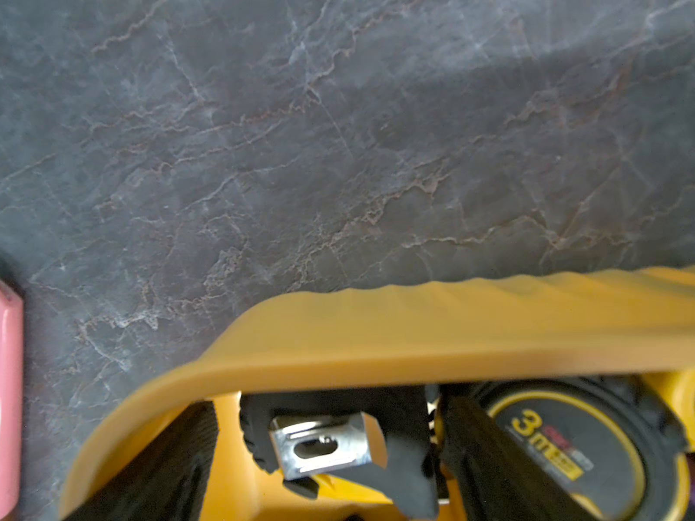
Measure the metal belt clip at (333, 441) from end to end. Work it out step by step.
True span ≈ 3.2 cm
Opposite edges: (275, 449), (383, 435)
Span in pixels = √((383 - 275)² + (449 - 435)²) = 109 px
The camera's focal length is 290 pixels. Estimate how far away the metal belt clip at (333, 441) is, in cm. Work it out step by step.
Depth = focal length · true span / span in pixels = 290 · 3.2 / 109 = 8.5 cm
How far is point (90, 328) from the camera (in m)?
0.124
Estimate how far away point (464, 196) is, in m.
0.107
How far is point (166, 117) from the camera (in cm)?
10.4
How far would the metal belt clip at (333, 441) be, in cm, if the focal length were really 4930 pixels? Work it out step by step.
Depth = focal length · true span / span in pixels = 4930 · 3.2 / 109 = 144.7 cm
